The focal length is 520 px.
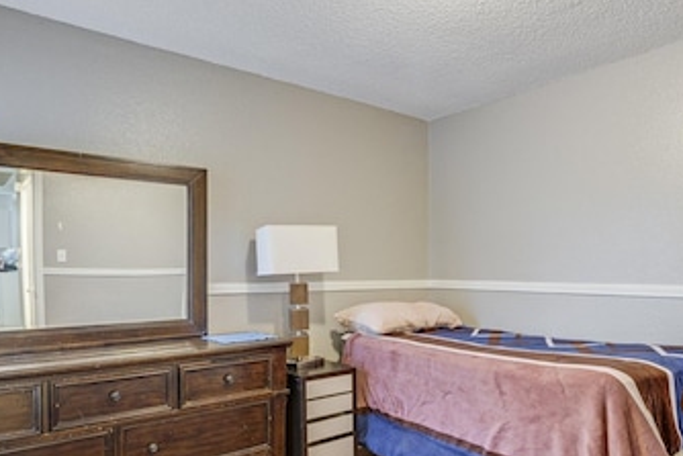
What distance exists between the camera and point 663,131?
8.16 feet

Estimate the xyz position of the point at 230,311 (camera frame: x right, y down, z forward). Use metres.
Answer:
(-0.60, 0.49, 3.02)

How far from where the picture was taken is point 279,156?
328cm

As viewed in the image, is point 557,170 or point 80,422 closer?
point 80,422

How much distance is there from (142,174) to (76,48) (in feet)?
2.04

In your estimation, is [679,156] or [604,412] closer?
[604,412]

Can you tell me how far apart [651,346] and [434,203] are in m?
1.92

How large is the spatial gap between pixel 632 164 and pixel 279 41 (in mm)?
1914

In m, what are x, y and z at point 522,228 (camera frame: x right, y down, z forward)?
(1.17, 0.01, 3.20)

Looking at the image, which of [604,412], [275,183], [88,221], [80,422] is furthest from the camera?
[275,183]

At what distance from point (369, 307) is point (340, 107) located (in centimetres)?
134

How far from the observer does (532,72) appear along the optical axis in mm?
2968

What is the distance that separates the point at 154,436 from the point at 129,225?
3.42ft

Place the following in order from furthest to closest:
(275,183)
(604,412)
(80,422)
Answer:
1. (275,183)
2. (80,422)
3. (604,412)

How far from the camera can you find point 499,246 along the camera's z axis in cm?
335

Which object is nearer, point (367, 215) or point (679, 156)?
point (679, 156)

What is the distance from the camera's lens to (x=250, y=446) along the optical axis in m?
2.49

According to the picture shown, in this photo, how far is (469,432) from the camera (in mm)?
2163

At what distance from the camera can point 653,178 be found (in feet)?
8.24

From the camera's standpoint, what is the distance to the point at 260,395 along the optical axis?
2541mm

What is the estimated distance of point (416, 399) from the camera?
2478 millimetres

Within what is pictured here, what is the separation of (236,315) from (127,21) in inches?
59.9

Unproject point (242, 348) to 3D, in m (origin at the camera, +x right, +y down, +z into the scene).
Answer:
(-0.44, 0.58, 2.49)
